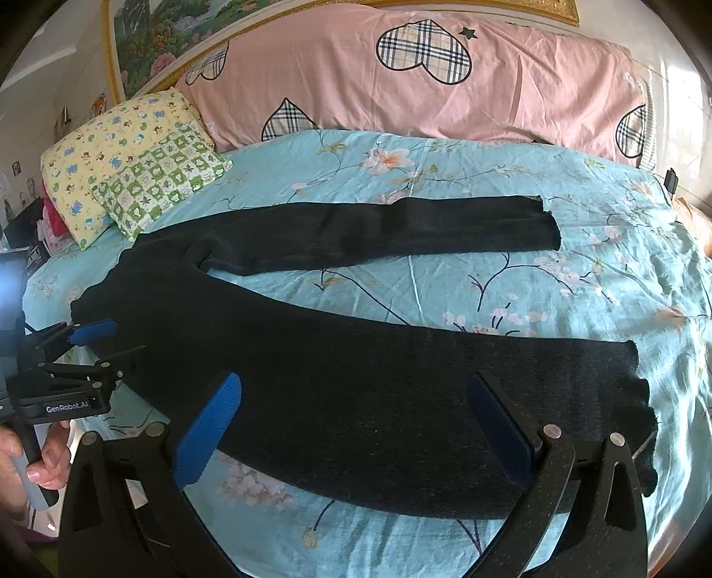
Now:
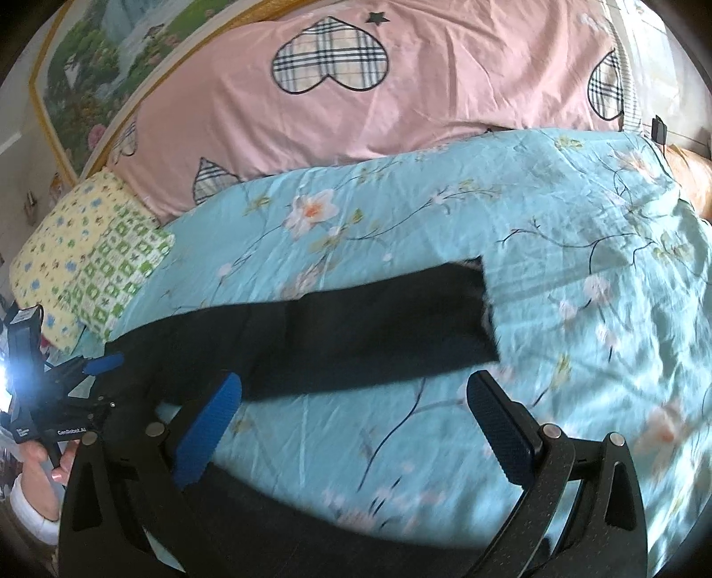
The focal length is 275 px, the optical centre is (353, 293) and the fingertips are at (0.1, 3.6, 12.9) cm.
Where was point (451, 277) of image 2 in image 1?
[519, 202]
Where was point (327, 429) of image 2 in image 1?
[437, 275]
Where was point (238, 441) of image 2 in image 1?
[330, 292]
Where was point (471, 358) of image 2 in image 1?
[541, 245]
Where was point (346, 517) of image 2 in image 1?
[472, 330]
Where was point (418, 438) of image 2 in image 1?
[515, 281]
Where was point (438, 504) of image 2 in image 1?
[544, 321]
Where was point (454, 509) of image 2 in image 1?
[555, 325]
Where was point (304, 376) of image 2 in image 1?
[406, 244]
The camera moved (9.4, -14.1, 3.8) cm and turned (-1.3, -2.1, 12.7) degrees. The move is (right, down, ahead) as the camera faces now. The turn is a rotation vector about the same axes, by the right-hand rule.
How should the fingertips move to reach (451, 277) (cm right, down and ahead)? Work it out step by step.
In image 1: (519, 202)
Lens distortion: too large to triangulate
Depth by eye: about 22.0 cm
Right of the camera: about 8.2 cm
Down from the camera: about -1.3 cm
From the fingertips = (right, down, depth) - fingertips = (8.2, -1.3, 22.0) - (0.1, 3.6, 12.9) = (8.1, -4.9, 9.1) cm
If I closed now, would that point be between the fingertips? no
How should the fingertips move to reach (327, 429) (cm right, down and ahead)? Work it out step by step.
In image 1: (437, 275)
Lens distortion: too large to triangulate
Depth by eye: about 18.9 cm
Right of the camera: about -1.9 cm
Down from the camera: about 10.4 cm
From the fingertips = (right, down, depth) - fingertips = (-1.9, 10.4, 18.9) - (0.1, 3.6, 12.9) = (-2.0, 6.8, 6.0) cm
If I closed now, would that point be between the fingertips? no
